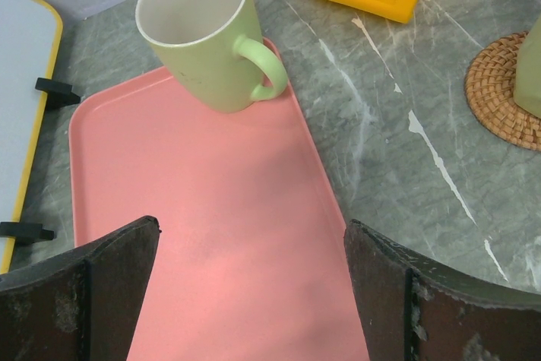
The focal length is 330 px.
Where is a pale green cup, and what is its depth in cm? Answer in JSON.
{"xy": [200, 41], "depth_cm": 20.5}
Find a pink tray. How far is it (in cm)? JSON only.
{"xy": [248, 304], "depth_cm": 24.6}
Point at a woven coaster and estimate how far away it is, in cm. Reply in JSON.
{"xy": [501, 115], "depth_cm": 24.7}
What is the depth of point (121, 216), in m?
0.29
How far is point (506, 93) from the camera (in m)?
0.25
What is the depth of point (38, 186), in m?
0.33
